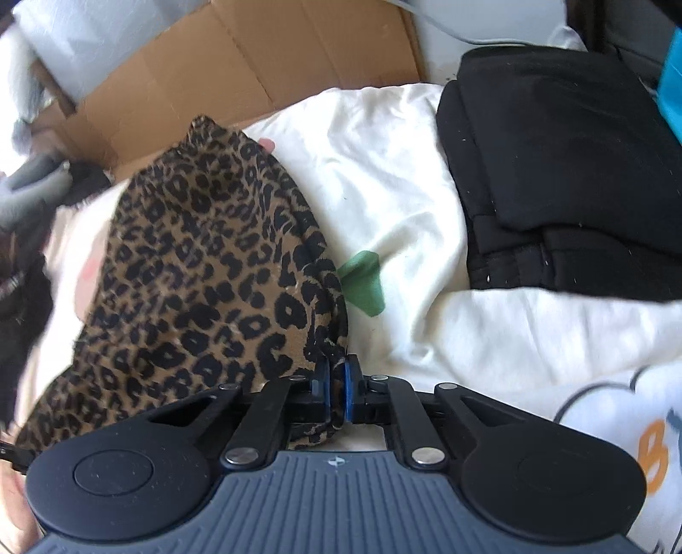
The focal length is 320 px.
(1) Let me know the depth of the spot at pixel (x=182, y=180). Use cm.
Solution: Close to 30.5 cm.
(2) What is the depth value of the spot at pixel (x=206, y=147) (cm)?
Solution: The depth is 32.2 cm.
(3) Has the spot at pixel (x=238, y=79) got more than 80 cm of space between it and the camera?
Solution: no
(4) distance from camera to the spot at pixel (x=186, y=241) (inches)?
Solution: About 11.4 in.
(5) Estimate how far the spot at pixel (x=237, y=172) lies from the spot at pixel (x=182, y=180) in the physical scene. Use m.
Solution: Around 0.067 m.
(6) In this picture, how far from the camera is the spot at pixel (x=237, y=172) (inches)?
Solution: It's 12.1 in away.
